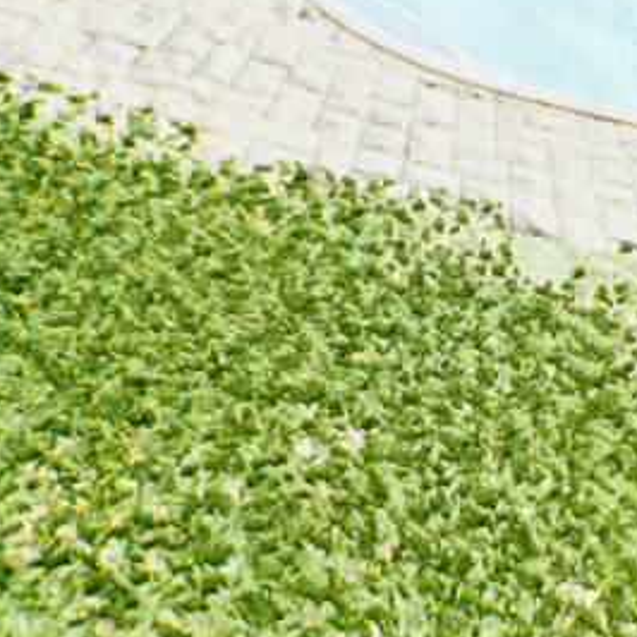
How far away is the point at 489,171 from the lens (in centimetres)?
603

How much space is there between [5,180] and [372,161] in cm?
245

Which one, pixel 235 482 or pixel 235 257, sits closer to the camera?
pixel 235 482

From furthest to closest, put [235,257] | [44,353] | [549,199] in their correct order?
[549,199] → [235,257] → [44,353]

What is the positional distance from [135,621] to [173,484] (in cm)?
62

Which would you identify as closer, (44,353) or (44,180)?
(44,353)

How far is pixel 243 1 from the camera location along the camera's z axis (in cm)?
791

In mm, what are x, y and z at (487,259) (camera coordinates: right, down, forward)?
(1167, -401, 5104)

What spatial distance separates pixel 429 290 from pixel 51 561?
252 centimetres

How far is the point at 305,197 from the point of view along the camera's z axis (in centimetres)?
535

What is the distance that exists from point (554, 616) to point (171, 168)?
12.3 ft

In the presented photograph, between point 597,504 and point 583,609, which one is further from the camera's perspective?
point 597,504

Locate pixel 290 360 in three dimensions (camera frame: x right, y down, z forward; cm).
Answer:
(-12, 22, 414)

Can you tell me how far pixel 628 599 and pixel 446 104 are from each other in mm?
4814

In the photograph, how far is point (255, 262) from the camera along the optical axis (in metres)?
4.71

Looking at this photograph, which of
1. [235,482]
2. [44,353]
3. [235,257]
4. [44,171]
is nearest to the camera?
[235,482]

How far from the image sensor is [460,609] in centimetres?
313

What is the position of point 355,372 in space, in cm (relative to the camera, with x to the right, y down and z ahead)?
(22, 29, 412)

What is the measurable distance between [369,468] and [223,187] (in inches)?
97.8

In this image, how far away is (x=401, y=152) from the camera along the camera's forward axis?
606cm

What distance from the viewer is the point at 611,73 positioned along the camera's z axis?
47.7 ft

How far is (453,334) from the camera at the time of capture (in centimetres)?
451

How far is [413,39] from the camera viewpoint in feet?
26.6
